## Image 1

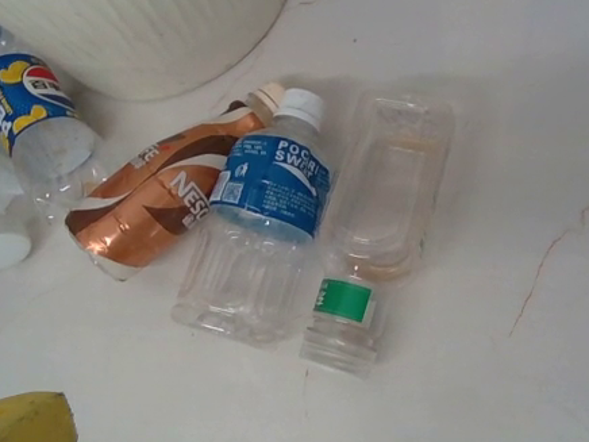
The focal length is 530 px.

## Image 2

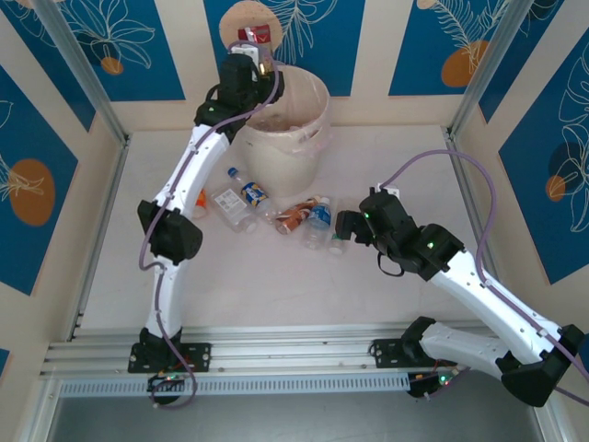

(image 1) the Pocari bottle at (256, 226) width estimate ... 63 millimeters
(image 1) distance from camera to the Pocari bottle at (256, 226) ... 309 millimeters
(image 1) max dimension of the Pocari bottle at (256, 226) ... 163 millimeters
